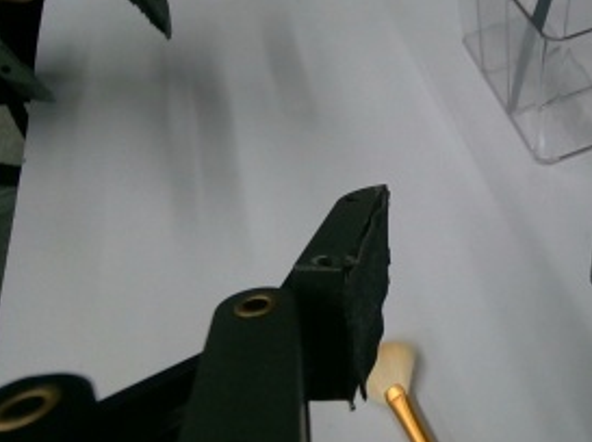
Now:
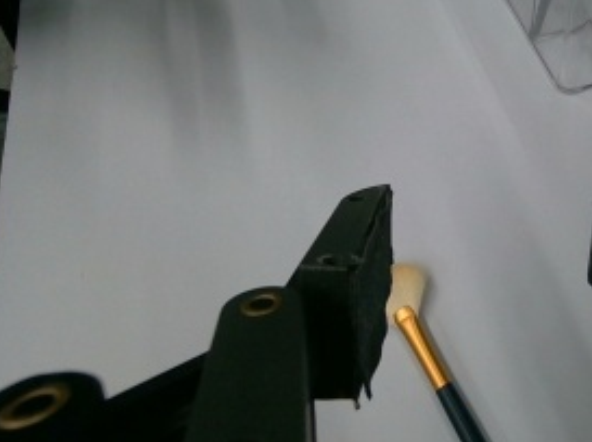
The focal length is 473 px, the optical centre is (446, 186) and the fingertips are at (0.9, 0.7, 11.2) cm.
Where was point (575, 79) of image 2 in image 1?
[552, 149]
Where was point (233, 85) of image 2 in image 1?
[231, 164]
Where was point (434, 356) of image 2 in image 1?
[422, 430]
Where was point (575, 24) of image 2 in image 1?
[548, 97]
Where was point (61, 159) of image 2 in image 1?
[66, 242]
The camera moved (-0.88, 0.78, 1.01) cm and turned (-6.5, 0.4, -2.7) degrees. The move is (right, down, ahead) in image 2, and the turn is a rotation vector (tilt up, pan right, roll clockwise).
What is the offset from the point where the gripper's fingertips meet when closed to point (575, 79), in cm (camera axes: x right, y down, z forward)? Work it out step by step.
In image 1: (552, 149)
Lens distortion: small
Corrected for the turn = (552, 149) rotated by (6.5, -0.4, 2.7) degrees = (553, 99)
Parallax in x = 553 − 575 = -22 px
Pixels from centre = 553 − 446 = 107 px
Depth = (focal length × move right − pixels from centre × move ahead) / parallax = (473 × (-0.88) − 107 × 1.01) / (-22) = (-416.24 − 108.07) / (-22) = -524.31 / (-22) = 23.8 cm
Right of the camera = (x − centre x) × depth / focal length = (575 − 446) × 23.8 / 473 = 6.5 cm
Down from the camera = (y − centre y) × depth / focal length = (79 − 186) × 23.8 / 473 = -5.4 cm
From the fingertips = (right, down, depth) − fingertips = (6.5, -5.4, 23.8) − (0.9, 0.7, 11.2) = (5.6, -6.1, 12.6) cm
Between the fingers? no
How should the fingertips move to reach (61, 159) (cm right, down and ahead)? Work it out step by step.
In image 1: (66, 242)
Lens distortion: small, but the shift is too small to rely on once the turn is undone
Depth by eye ≈ 25.8 cm
Right of the camera ≈ -21.2 cm
Down from the camera ≈ -1.5 cm
From the fingertips = (right, down, depth) − fingertips = (-21.2, -1.5, 25.8) − (0.9, 0.7, 11.2) = (-22.1, -2.2, 14.6) cm
Between the fingers? no
